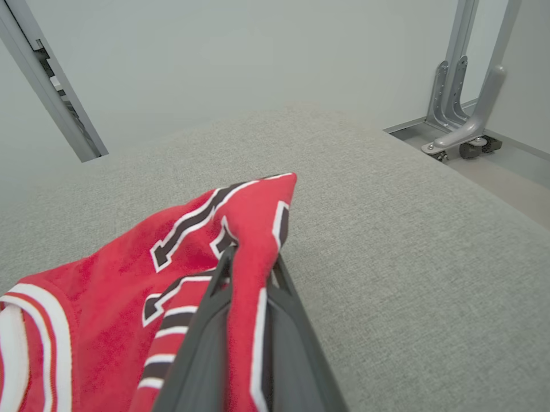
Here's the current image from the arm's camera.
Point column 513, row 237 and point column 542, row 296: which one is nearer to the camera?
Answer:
Point column 542, row 296
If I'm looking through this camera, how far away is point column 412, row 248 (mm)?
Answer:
208mm
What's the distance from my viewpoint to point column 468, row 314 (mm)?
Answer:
169mm
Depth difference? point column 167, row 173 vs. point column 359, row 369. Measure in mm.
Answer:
176mm
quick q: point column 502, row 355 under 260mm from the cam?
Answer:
Yep
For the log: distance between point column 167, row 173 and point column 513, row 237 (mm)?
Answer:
322mm
